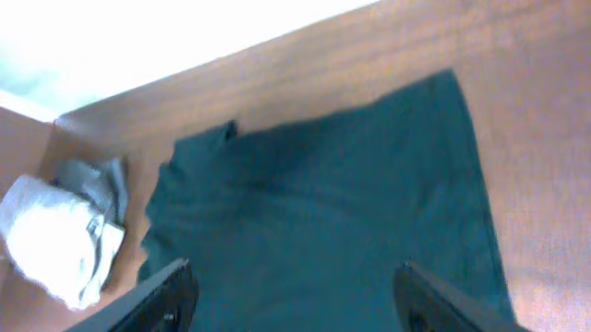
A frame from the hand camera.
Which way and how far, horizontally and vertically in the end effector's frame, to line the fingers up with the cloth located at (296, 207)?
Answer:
0.4 cm to the right; 16.6 cm down.
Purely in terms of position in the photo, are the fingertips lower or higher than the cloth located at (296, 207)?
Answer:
Lower.
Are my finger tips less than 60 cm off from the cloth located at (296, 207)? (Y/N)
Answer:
Y.
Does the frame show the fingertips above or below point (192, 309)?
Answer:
Above.
